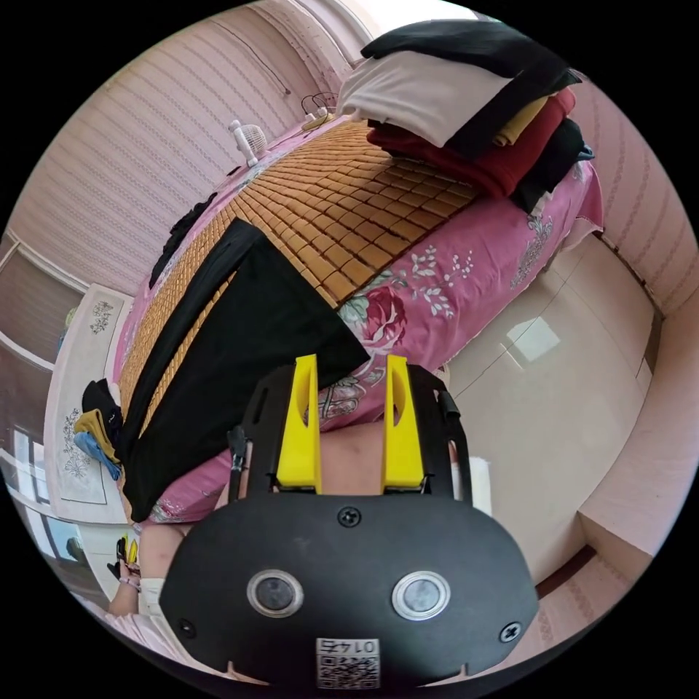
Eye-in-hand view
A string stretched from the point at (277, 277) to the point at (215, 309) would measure 14cm.
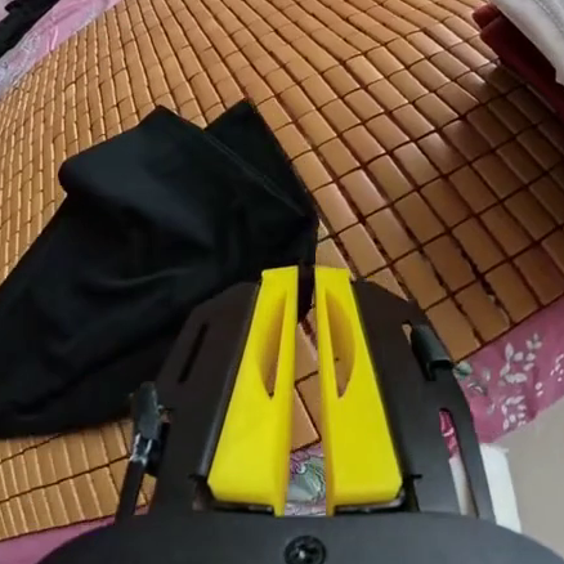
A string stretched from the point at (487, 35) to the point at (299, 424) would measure 33cm.
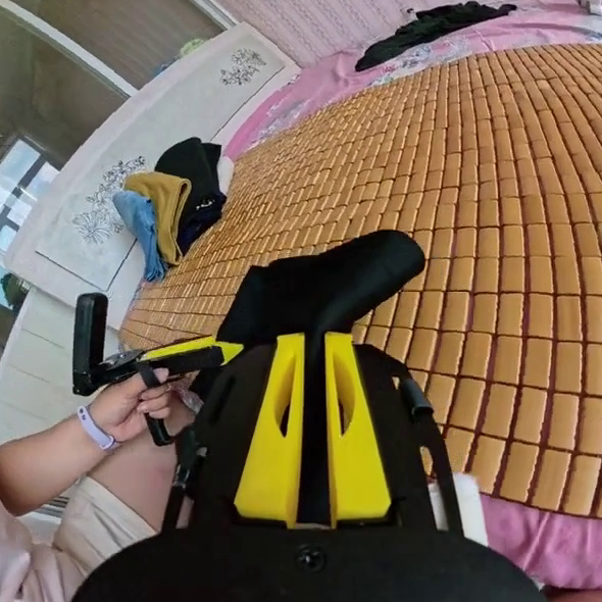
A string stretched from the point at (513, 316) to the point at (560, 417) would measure 9cm.
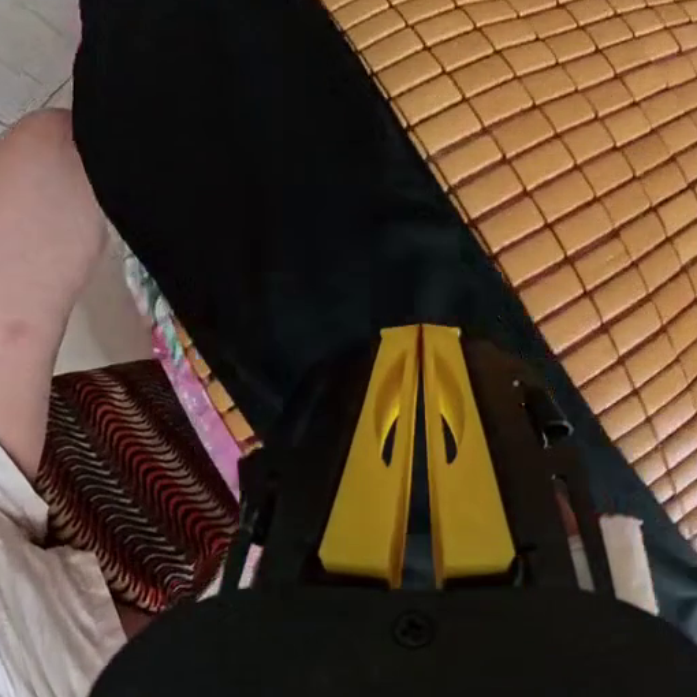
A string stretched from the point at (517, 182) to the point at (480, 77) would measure 8cm.
